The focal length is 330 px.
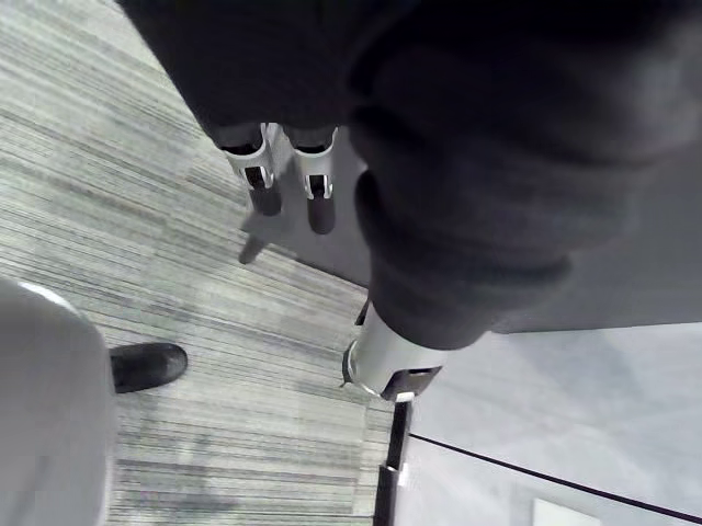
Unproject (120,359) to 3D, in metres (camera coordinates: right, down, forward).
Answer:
(-0.346, 0.123, 0.481)

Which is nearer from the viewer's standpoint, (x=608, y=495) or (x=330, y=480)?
(x=608, y=495)

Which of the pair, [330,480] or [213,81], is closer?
[213,81]

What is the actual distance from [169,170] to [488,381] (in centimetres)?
68.3

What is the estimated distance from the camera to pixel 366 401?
714 mm

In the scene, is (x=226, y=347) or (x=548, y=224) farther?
(x=226, y=347)

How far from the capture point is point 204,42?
0.07 meters

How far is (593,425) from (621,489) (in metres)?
0.07

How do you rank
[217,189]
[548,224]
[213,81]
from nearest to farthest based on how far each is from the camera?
[548,224]
[213,81]
[217,189]

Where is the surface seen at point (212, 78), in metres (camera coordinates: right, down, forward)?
(-0.037, -0.048, 0.082)

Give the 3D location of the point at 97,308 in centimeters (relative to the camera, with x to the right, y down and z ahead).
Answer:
(-39.2, 5.1, 49.8)

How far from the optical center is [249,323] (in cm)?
60.9

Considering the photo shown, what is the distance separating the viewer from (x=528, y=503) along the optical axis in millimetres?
491

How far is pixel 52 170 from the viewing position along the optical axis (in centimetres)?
49.6

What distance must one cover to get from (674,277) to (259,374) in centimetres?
58.8

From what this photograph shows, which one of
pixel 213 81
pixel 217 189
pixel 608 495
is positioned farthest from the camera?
pixel 217 189

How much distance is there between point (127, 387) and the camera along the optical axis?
0.49 m

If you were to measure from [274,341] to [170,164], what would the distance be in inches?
14.27

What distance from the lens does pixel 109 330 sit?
0.50 metres

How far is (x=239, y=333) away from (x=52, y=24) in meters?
0.58

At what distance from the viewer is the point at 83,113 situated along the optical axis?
1.729 ft

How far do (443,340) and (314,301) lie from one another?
0.60 m

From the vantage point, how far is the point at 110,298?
508mm
